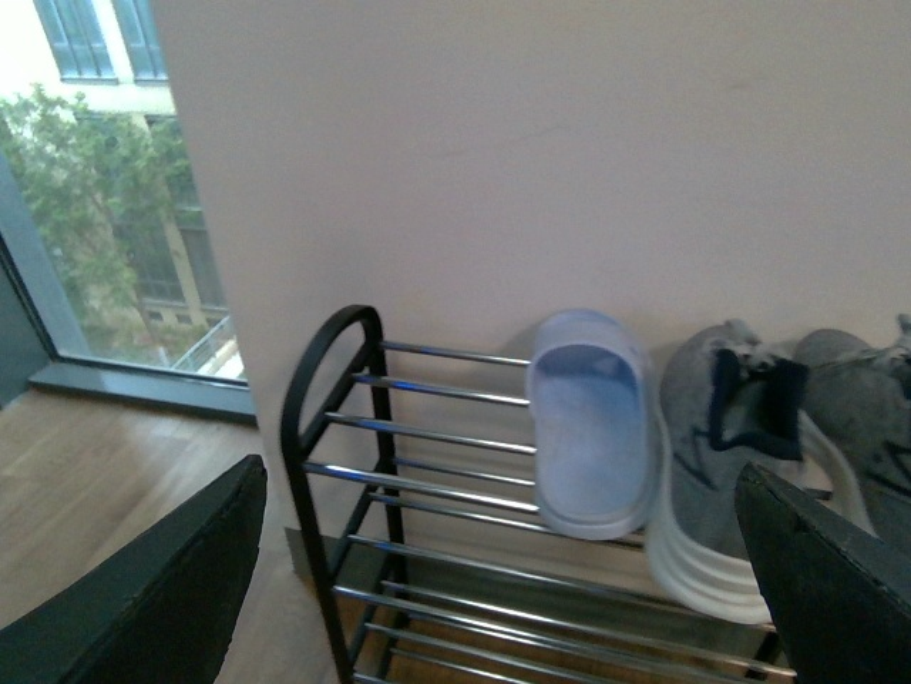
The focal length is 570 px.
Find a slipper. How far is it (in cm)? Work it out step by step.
Location: (602, 463)
Edges: (535, 429), (651, 418)
Size in pixels = √((651 - 535)² + (429 - 418)²) = 117 px
Physical size ≈ 9.0 cm
Distance from the camera = focal length × physical size / size in pixels = 570 × 9.0 / 117 = 43.8 cm
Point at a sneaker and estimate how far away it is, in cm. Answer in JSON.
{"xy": [859, 388], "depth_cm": 34.7}
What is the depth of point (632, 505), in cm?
38.4
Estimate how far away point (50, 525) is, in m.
1.08
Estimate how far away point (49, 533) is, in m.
1.06
